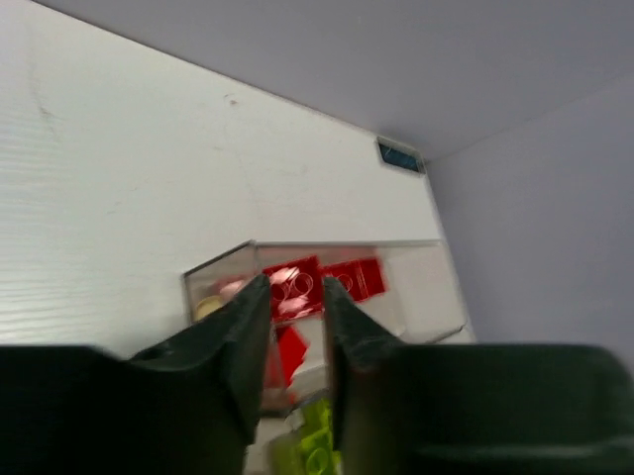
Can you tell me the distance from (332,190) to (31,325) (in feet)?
0.82

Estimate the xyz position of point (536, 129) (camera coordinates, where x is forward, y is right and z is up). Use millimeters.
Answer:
(503, 296, 147)

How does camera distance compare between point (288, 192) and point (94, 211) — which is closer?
point (94, 211)

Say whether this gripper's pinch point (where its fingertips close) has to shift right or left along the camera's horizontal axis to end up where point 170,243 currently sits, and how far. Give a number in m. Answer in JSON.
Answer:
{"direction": "left", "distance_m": 0.074}

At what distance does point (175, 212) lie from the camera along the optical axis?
0.23m

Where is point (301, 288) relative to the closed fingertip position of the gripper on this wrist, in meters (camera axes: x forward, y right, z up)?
(0.078, 0.001, -0.011)

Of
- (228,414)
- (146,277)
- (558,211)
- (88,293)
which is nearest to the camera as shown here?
(228,414)

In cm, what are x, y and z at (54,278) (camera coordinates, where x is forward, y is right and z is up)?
(17.5, -11.6, -1.7)

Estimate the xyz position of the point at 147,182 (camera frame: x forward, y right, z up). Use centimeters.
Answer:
(22.2, -9.3, 3.4)

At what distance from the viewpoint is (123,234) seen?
0.20 m

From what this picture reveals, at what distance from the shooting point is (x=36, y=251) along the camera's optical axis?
172 mm

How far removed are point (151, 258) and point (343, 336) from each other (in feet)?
0.51

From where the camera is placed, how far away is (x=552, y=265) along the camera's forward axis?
1.596 ft

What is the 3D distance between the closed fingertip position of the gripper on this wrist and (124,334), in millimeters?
99

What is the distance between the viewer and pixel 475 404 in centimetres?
3.1

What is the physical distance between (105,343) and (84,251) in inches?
1.79

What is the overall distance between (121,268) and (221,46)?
0.17 m

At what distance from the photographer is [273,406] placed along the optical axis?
16.7cm

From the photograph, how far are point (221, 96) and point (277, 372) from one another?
20.7 cm

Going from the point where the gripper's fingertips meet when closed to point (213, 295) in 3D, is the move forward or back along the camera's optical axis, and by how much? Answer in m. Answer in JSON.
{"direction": "forward", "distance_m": 0.045}

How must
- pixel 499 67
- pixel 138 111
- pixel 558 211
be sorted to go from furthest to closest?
1. pixel 558 211
2. pixel 499 67
3. pixel 138 111

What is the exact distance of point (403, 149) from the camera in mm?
500

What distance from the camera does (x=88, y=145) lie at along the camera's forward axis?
20.3 centimetres

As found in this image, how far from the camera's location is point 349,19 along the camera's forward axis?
271 millimetres

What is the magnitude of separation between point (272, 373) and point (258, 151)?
0.594 feet

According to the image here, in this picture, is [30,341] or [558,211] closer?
[30,341]

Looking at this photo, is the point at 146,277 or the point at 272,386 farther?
the point at 146,277
